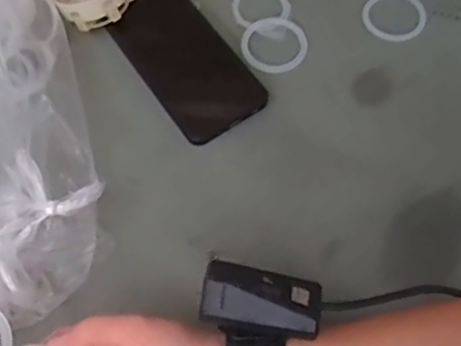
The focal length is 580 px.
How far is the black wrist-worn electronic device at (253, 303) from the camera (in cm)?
33.2
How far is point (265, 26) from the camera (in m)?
0.512
